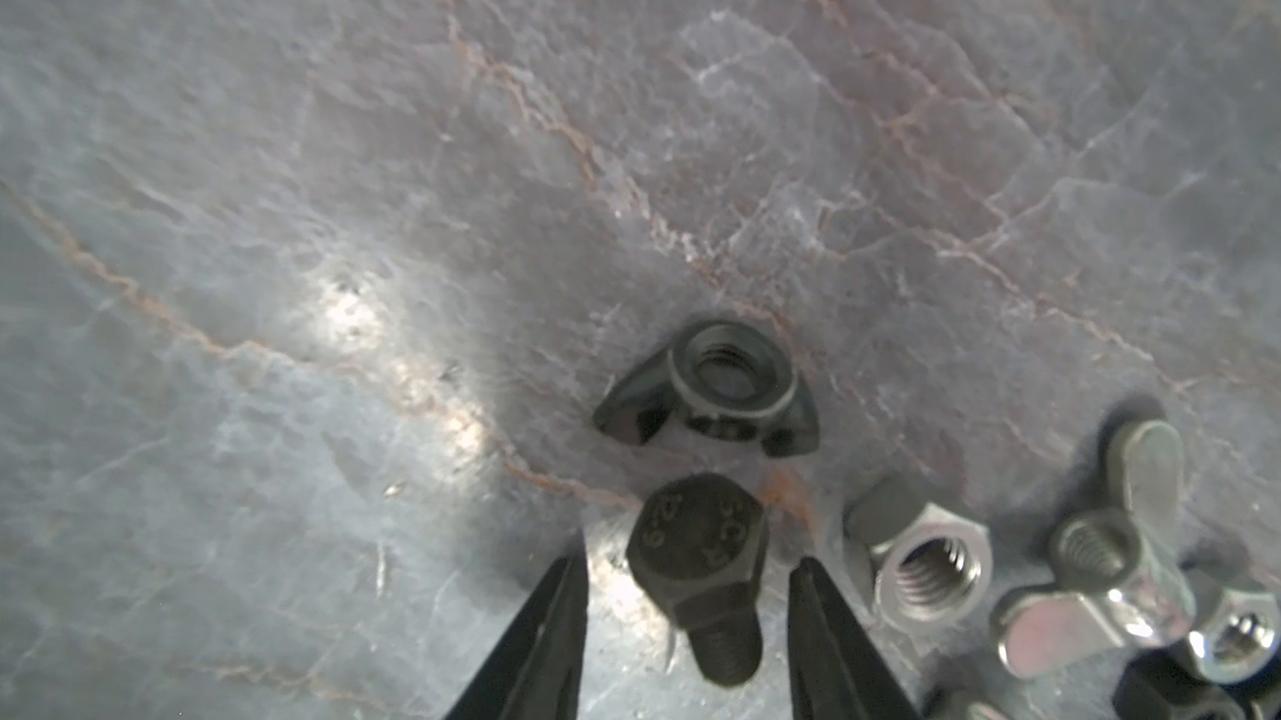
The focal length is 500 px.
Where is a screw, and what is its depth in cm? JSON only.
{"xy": [701, 581], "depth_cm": 7.9}
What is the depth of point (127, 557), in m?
0.084
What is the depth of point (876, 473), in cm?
10.0
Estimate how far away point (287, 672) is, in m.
0.093
